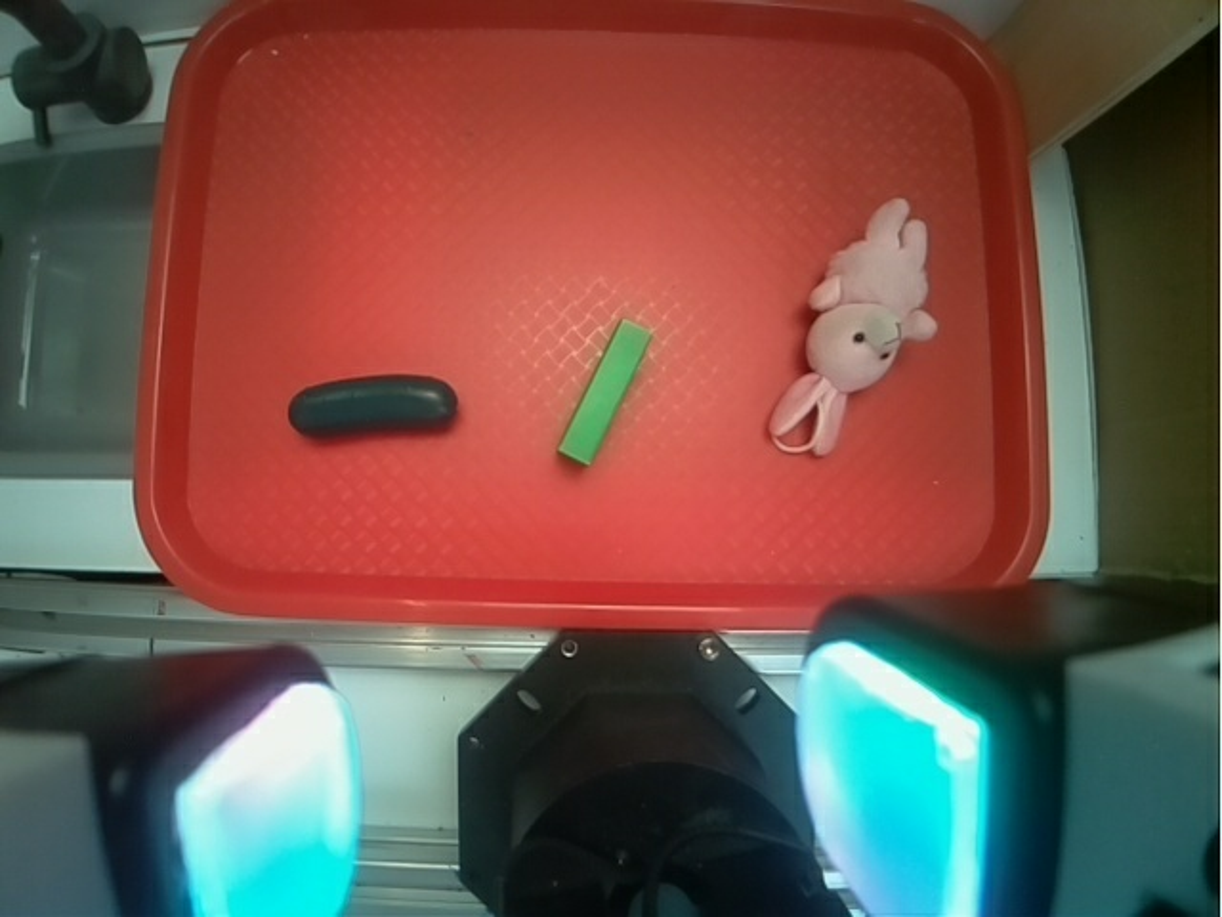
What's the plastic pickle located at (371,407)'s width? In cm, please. Around 2.3 cm.
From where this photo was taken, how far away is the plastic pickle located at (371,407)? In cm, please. Around 25.8 cm.
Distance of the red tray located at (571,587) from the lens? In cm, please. Around 27.3 cm.
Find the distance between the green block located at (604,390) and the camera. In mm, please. Around 255 mm.
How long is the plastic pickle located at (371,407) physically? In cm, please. Around 6.9 cm.
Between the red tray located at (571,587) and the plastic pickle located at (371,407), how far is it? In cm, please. Around 11.3 cm.
